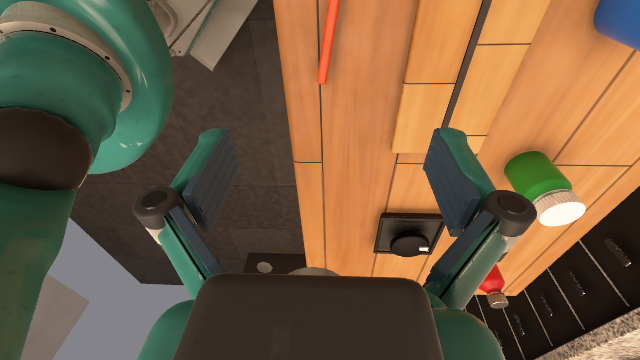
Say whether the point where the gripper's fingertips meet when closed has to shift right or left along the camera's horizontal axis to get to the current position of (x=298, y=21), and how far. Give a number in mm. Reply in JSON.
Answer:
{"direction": "left", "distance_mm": 29}

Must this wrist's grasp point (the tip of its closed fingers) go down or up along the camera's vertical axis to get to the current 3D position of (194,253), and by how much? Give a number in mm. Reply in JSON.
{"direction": "down", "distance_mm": 38}

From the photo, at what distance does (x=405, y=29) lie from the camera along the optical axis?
302mm

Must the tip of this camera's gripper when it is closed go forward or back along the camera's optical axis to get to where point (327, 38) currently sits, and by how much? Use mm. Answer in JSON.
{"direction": "forward", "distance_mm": 167}

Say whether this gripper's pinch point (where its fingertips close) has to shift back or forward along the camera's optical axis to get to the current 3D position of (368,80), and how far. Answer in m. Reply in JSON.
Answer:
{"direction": "forward", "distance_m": 0.209}

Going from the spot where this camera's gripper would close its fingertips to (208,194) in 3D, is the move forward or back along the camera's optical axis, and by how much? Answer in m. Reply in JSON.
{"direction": "back", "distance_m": 0.026}

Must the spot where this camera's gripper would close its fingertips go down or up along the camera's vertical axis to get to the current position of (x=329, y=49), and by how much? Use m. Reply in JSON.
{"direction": "up", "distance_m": 0.135}

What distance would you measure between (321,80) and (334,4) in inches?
3.24

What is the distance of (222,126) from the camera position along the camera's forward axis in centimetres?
151.3

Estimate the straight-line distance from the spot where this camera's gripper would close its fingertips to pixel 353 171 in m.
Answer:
0.323

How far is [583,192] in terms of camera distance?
46.0 centimetres

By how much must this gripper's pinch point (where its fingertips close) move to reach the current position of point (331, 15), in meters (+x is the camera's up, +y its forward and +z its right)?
(0.159, 0.151, 0.007)

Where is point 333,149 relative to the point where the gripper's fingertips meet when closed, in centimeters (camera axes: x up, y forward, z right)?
(3.2, 28.9, 1.6)

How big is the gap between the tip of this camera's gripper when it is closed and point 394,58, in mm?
245

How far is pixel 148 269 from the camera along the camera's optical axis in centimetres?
278.4

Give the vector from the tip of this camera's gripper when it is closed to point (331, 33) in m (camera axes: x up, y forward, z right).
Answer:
(0.147, 0.163, 0.008)

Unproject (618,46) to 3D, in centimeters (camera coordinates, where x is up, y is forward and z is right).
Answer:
(15.1, 30.3, 33.7)

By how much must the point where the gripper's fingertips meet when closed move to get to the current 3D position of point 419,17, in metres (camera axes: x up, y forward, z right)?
(0.154, 0.146, 0.099)
